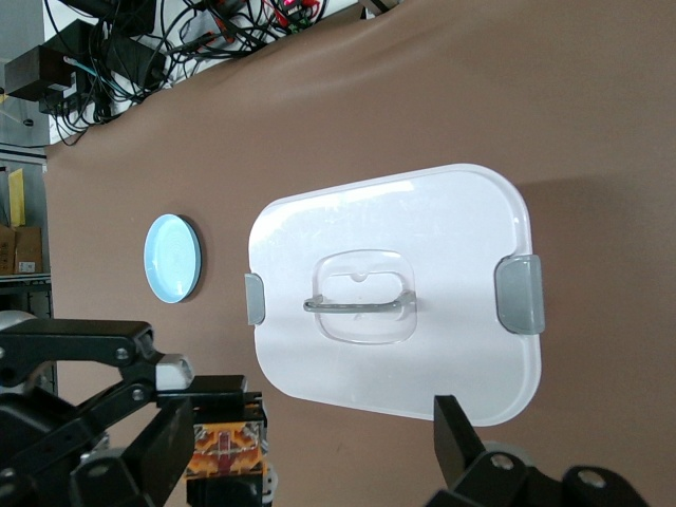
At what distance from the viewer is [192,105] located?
0.82 m

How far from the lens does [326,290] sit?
17.64 inches

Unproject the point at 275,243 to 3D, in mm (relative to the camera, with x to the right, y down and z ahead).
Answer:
(-78, -14, 491)

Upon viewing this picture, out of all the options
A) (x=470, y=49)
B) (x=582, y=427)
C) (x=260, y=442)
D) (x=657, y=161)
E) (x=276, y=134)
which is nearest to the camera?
(x=260, y=442)

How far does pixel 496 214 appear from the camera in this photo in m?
0.35

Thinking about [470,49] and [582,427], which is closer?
[582,427]

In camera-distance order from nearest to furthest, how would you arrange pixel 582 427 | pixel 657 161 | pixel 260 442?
pixel 260 442
pixel 657 161
pixel 582 427

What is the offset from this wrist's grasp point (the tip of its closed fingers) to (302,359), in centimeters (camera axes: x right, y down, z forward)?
(-3.3, 6.1, 30.7)

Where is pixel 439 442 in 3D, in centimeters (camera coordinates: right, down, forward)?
(3.4, 6.5, 14.0)

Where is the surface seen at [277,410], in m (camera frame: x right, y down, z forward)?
(-0.109, 0.269, 0.706)

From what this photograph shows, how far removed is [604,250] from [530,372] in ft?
0.61

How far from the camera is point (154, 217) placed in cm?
90.2

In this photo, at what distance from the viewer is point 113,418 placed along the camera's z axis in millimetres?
178

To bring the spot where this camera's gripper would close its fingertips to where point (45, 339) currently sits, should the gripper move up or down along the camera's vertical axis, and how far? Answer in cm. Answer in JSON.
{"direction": "up", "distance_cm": 2.3}

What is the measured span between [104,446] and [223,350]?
24.02 inches

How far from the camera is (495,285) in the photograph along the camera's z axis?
0.35m

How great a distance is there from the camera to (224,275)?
2.544 feet

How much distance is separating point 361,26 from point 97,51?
734mm

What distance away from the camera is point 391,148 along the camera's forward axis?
57.0cm

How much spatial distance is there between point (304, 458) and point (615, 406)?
46.3 centimetres

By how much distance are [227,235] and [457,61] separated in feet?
1.59

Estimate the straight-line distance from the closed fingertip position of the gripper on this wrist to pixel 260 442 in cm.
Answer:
3.0

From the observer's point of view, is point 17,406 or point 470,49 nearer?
point 17,406

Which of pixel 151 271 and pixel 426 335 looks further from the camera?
pixel 151 271

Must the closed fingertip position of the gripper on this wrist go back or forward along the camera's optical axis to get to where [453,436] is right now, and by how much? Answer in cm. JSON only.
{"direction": "back", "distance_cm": 4.3}

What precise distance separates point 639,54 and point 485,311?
0.31m

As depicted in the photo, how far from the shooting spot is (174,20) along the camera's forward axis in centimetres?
77.7
